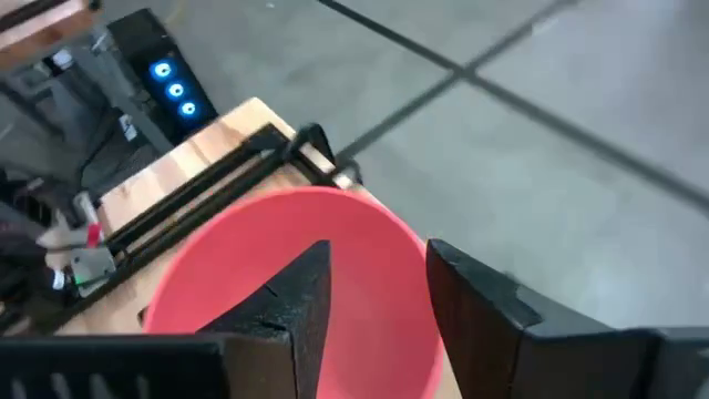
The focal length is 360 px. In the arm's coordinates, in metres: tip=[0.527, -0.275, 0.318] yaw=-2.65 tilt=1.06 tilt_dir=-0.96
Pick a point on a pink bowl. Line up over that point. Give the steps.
Pink bowl: at (382, 355)
Spot straight below the gripper: (414, 362)
Error right in the image ≈ -0.020 m
Error up in the image ≈ 0.012 m
Image right, in the arm's axes = (cos(yaw), sin(yaw)) = (cos(-2.65), sin(-2.65)) = (-0.882, -0.472)
Image up, in the arm's axes = (-sin(yaw), cos(yaw)) = (0.472, -0.882)
Move = error right × image right + error up × image up = -0.020 × (-0.882, -0.472) + 0.012 × (0.472, -0.882) = (0.023, -0.001) m
Target = tip + move = (0.527, -0.275) + (0.023, -0.001) = (0.550, -0.276) m
Distance to move = √(0.023² + (-0.001)²) = 0.023 m
Lined up before the move (within 0.02 m)? 0.023 ≥ 0.02, so no
